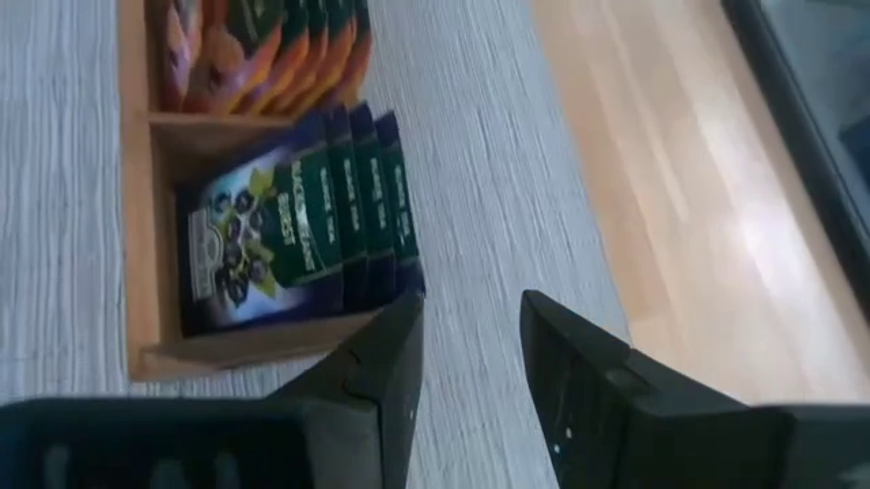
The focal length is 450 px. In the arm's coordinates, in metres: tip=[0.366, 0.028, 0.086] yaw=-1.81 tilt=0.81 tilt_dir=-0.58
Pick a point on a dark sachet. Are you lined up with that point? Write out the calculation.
Dark sachet: pixel (258, 226)
Going straight down, the gripper lands at: (388, 365)
Offset right in the picture ≈ -0.056 m
Offset up in the picture ≈ 0.035 m
Picture right, in the arm's axes = (cos(yaw), sin(yaw)) = (cos(-1.81), sin(-1.81)) = (-0.237, -0.972)
Picture up, in the arm's axes = (-sin(yaw), cos(yaw)) = (0.972, -0.237)
Move = offset right × picture right + offset up × picture up = -0.056 × (-0.237, -0.972) + 0.035 × (0.972, -0.237) = (0.047, 0.046) m
New position = tip + move = (0.366, 0.028) + (0.047, 0.046) = (0.413, 0.074) m
Distance to move = √(0.047² + 0.046²) = 0.066 m
Lined up (within 0.02 m)? 0.066 ≥ 0.02, so no
